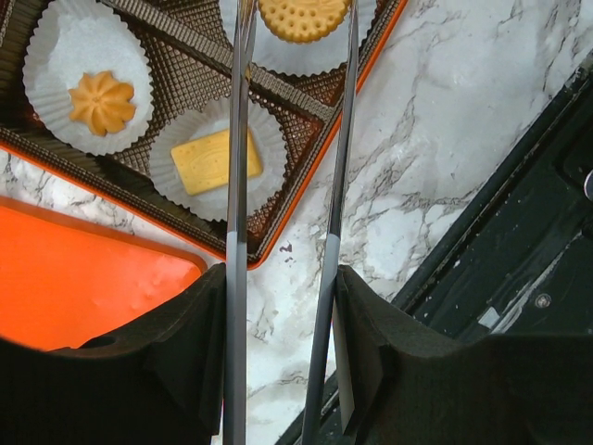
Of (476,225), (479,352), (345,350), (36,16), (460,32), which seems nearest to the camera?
(479,352)

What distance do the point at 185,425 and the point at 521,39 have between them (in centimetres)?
29.8

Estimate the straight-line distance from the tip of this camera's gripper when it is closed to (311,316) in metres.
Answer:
0.153

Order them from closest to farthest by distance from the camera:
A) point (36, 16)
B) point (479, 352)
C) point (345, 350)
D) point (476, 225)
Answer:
point (479, 352) < point (345, 350) < point (36, 16) < point (476, 225)

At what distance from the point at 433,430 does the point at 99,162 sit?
0.259 metres

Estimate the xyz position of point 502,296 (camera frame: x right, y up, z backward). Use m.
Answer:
(0.162, -0.055, -0.287)

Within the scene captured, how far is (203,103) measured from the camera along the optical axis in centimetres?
24.5

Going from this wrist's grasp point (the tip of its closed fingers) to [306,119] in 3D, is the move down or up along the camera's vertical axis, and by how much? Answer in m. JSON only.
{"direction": "up", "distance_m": 0.092}

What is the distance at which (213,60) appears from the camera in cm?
21.2

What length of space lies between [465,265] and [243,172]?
218mm

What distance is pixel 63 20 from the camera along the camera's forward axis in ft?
0.757

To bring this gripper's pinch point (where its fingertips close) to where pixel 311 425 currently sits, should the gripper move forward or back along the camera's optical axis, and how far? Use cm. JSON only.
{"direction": "back", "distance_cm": 3.2}

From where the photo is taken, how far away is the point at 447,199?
0.889ft

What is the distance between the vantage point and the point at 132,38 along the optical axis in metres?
0.220

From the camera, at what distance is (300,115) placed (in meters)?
0.243

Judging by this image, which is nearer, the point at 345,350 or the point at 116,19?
the point at 345,350

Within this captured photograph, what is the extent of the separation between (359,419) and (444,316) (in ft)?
0.750

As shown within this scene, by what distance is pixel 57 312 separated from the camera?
0.954 feet

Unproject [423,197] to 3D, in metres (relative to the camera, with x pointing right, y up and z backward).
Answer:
(0.093, 0.022, -0.271)

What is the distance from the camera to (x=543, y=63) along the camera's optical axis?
0.250 meters

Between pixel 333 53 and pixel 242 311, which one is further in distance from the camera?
pixel 333 53

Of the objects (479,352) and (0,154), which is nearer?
(479,352)

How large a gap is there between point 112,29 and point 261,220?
0.159 m

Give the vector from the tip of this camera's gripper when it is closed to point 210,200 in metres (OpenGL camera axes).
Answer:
(-0.057, 0.037, -0.110)

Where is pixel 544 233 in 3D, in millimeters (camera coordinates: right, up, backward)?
(187, -5, -275)

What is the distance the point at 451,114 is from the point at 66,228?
29.8 centimetres

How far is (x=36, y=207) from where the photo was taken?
0.274m
